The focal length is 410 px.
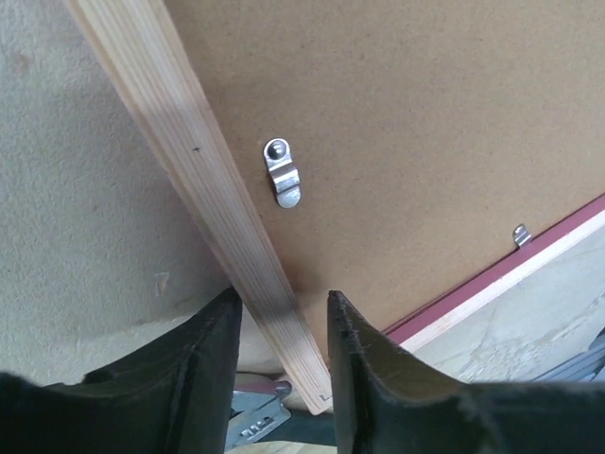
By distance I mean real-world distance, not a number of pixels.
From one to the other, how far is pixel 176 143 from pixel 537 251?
189 mm

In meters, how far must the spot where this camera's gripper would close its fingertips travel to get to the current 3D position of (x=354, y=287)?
0.032

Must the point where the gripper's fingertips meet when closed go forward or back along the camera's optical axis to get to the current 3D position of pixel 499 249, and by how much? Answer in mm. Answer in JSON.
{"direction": "forward", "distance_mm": 50}

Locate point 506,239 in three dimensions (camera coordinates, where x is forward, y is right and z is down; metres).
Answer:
(0.196, 0.099, 0.006)

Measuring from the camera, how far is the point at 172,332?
0.099m

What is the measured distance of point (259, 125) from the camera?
0.107 m

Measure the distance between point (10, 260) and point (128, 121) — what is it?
4.8 cm

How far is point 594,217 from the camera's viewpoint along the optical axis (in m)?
0.211

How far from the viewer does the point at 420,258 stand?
0.565 ft

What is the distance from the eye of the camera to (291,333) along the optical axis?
15.0 centimetres

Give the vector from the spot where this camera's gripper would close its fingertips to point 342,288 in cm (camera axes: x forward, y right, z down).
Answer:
(1.2, 2.3, -0.2)

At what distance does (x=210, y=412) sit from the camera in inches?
3.79

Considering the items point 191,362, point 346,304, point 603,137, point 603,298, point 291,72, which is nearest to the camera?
point 191,362

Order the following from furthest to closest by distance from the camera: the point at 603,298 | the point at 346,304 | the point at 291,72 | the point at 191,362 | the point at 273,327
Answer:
the point at 603,298, the point at 273,327, the point at 346,304, the point at 291,72, the point at 191,362

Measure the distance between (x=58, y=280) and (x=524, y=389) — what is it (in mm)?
120

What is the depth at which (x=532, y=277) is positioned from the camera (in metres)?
0.265

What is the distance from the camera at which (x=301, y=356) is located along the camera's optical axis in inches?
6.34

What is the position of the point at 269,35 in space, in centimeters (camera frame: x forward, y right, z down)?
(9.5, -0.8, -4.5)

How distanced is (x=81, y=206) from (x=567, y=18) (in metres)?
0.160

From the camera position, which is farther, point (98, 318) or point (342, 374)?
point (98, 318)

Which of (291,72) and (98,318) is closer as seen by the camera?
(291,72)

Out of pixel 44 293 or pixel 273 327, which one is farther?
pixel 273 327

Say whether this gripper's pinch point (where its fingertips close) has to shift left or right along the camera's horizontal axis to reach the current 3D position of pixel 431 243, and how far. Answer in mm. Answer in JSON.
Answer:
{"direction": "right", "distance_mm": 61}

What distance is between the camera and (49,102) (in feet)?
0.296

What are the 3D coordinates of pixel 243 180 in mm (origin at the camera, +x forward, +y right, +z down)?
(114, -17, -13)

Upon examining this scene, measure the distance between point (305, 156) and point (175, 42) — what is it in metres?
0.049

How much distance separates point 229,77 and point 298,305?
0.080 m
